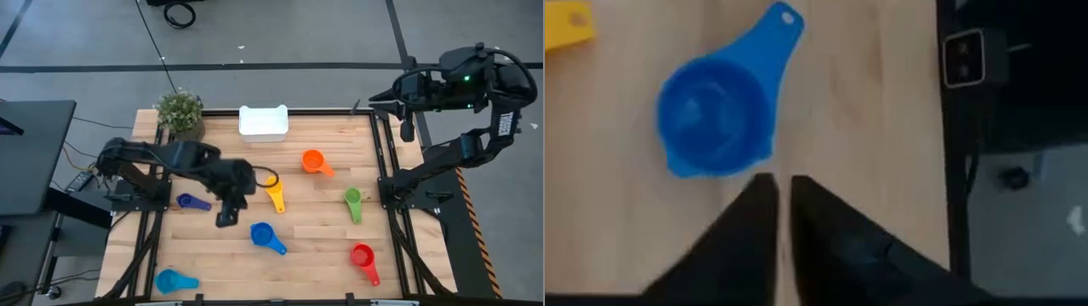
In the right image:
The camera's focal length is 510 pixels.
Query: Work out how far the blue cup located at (713, 115) is from the camera's viewpoint. Answer in inches. Just the number.
Result: 14.8
Query: Should the end effector go left or right so it's aligned with the blue cup located at (713, 115)?
Result: left
